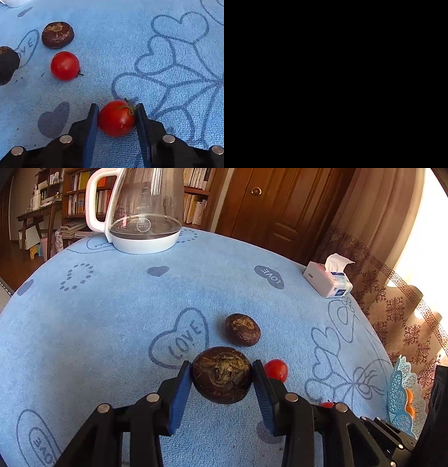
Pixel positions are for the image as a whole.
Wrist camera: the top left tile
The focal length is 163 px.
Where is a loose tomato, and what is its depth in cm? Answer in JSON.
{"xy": [64, 66], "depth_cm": 14.6}
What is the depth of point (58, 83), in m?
0.161
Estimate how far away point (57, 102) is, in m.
0.148
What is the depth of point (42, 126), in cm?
13.3
